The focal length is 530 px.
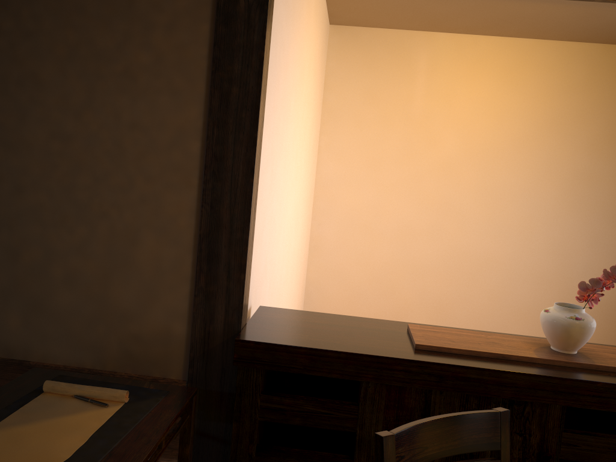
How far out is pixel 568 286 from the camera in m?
5.27

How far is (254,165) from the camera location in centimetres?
188

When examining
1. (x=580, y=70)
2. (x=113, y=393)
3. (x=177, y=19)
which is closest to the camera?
(x=113, y=393)

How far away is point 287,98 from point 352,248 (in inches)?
113

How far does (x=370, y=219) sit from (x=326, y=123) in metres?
1.06

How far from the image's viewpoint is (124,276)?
1.97 meters

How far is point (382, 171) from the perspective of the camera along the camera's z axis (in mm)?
5355

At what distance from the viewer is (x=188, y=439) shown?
184 centimetres

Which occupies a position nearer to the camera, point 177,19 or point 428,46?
point 177,19

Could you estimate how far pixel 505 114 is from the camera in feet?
17.1

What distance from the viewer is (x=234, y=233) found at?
1.91 m

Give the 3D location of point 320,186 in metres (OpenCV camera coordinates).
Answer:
(0.13, -0.29, 5.42)

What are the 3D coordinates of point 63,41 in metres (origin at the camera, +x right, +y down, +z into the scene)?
(-0.88, -0.63, 1.93)

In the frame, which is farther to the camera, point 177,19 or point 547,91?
point 547,91

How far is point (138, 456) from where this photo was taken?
140 centimetres

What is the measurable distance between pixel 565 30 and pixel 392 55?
1.56 metres

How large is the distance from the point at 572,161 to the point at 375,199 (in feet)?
6.35

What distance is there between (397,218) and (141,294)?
12.3ft

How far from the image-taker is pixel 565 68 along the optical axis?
5144 millimetres

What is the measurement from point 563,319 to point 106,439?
155 centimetres

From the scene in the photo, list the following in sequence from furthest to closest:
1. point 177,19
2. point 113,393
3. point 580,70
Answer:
point 580,70, point 177,19, point 113,393

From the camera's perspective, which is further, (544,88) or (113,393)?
(544,88)

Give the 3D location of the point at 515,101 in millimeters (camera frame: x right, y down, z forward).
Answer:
(2027, -1108, 5201)
